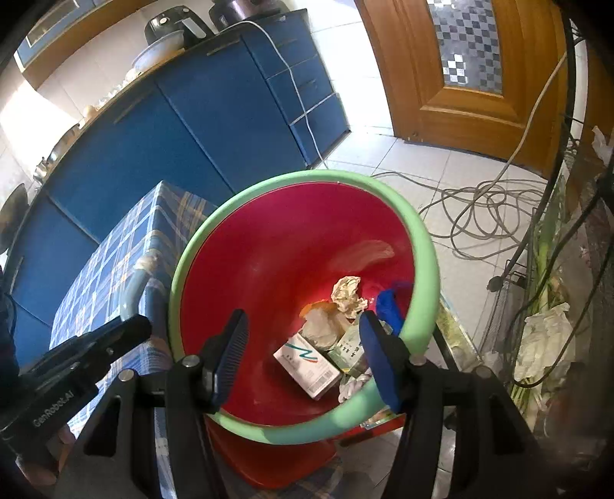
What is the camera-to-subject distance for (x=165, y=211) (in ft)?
0.999

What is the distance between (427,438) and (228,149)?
89.4 cm

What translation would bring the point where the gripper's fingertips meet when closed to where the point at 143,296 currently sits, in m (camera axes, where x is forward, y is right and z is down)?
(0.053, -0.153, 0.003)

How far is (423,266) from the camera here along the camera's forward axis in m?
0.118

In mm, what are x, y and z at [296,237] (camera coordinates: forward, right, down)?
(297, -10, -21)

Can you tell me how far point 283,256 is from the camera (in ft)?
1.032

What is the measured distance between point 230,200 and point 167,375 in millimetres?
215

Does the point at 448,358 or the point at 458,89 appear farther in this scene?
the point at 458,89

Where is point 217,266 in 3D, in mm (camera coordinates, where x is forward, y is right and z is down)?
(266, -103, 15)

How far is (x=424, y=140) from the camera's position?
0.917 m

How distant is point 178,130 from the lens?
59.8 centimetres

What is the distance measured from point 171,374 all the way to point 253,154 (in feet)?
2.987

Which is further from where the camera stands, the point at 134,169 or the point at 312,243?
the point at 134,169

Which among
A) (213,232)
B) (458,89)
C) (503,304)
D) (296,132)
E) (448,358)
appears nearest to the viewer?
(213,232)

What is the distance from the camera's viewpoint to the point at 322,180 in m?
0.225

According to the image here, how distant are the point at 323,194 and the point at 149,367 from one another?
22.5cm

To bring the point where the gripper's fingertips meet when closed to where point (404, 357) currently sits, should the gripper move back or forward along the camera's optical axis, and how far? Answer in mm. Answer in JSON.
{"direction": "back", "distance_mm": 52}

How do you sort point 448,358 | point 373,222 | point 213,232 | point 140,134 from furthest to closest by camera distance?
point 140,134 > point 448,358 > point 213,232 > point 373,222

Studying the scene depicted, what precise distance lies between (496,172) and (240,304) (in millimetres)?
1071

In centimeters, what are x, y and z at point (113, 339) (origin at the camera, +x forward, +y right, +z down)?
(10.0, -11.6, 5.1)

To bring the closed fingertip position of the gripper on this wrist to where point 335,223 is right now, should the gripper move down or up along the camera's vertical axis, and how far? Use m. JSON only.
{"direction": "up", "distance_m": 0.071}

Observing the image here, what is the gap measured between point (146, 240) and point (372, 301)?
339 millimetres

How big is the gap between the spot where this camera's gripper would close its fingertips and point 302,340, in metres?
0.196

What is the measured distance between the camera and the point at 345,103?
1.061 m

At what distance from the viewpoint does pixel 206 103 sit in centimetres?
62.4

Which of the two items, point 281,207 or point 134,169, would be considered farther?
point 134,169

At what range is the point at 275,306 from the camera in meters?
0.345
